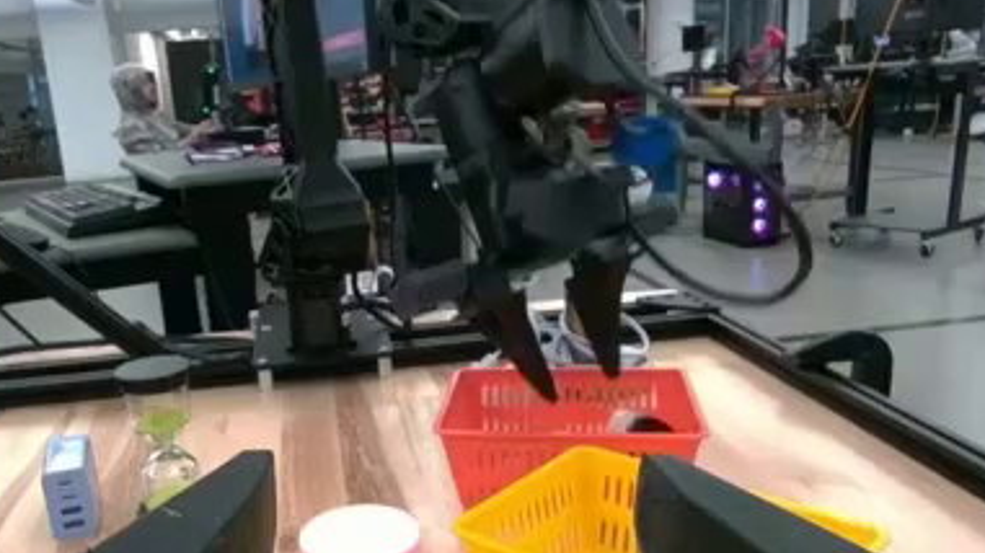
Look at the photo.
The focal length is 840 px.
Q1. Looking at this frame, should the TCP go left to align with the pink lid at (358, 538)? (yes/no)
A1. yes

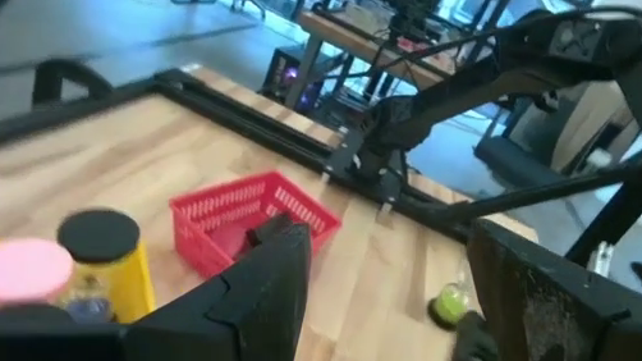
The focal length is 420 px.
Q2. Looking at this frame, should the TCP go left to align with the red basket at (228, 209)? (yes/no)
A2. yes

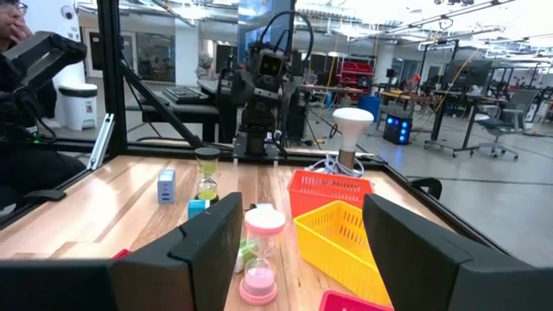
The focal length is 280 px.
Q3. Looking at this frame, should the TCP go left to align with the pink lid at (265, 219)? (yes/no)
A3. yes

